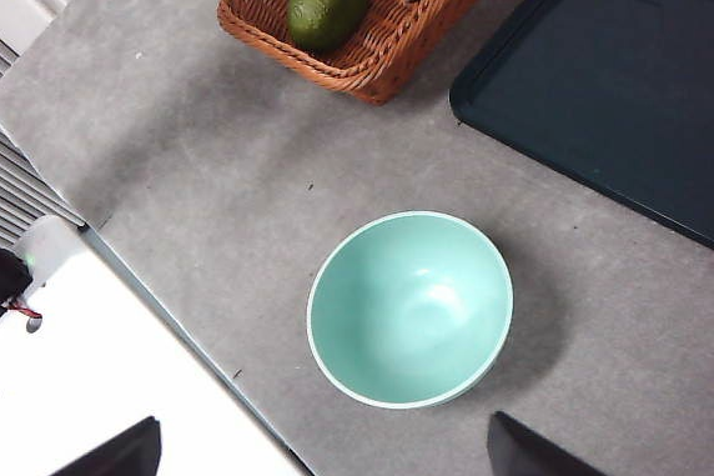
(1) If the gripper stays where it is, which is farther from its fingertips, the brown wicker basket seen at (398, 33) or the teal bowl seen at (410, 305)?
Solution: the brown wicker basket
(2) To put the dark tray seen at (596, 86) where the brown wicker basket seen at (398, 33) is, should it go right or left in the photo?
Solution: left
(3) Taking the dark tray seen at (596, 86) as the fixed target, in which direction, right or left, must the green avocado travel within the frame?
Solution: right
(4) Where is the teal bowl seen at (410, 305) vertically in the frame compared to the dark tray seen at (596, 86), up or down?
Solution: down
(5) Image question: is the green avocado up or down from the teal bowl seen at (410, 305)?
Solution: up
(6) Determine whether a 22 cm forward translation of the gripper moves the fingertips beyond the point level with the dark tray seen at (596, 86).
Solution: no
